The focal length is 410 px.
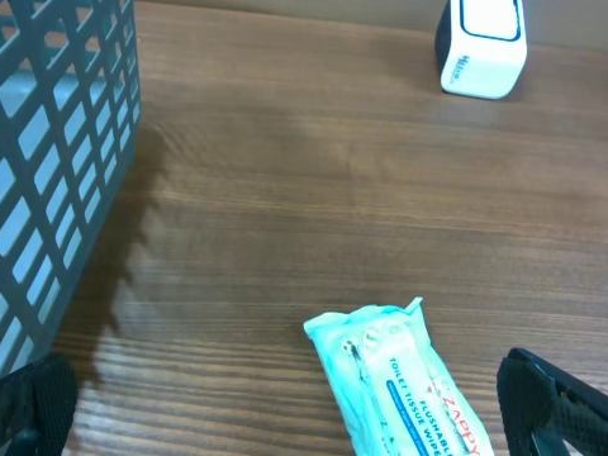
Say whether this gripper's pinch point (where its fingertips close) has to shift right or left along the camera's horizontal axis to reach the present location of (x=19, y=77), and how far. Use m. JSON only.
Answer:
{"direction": "left", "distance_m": 0.114}

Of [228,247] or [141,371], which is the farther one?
[228,247]

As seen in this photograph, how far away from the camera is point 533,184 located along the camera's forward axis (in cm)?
42.2

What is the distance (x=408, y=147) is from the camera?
1.423 ft

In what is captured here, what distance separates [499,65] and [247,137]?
1.003ft

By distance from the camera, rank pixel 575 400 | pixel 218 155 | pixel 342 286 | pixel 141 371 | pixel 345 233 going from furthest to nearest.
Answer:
pixel 218 155 > pixel 345 233 > pixel 342 286 > pixel 141 371 > pixel 575 400

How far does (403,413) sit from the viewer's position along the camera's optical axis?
236 millimetres

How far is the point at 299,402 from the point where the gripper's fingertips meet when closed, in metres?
0.181

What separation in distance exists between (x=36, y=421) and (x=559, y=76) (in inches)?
26.93

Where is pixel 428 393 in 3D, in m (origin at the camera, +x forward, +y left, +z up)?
(0.242, -0.073, -0.097)

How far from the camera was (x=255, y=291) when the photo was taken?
303mm

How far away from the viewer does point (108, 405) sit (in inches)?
9.54

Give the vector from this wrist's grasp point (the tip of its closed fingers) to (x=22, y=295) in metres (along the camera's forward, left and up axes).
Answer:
(0.093, 0.129, 0.002)

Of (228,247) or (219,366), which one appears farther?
(228,247)

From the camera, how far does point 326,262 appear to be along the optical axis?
32.8 centimetres

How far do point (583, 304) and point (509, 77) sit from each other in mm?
285

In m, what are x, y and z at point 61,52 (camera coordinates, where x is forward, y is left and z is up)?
(0.190, 0.116, 0.084)

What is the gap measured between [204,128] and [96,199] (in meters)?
0.165

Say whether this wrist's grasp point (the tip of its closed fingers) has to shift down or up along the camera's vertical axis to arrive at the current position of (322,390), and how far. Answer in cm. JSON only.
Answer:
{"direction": "down", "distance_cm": 7.1}

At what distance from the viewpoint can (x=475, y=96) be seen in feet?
1.678

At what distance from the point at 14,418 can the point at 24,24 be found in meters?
0.155

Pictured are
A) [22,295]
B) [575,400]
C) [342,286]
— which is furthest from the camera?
[342,286]

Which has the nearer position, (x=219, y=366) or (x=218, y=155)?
(x=219, y=366)

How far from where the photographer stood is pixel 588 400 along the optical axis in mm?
72

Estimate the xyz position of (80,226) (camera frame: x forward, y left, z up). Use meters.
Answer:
(0.253, 0.141, 0.001)

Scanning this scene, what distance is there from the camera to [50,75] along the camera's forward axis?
18.1 centimetres

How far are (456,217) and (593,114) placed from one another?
296mm
